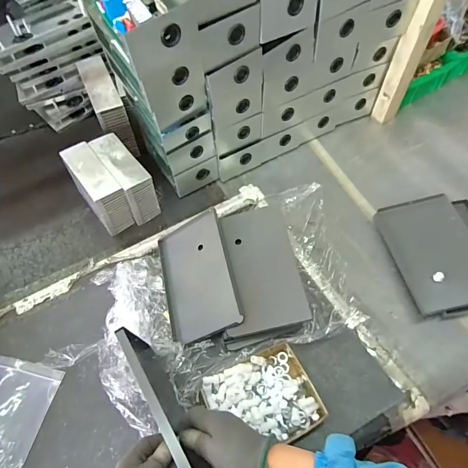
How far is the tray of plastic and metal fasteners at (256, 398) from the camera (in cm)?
57.0
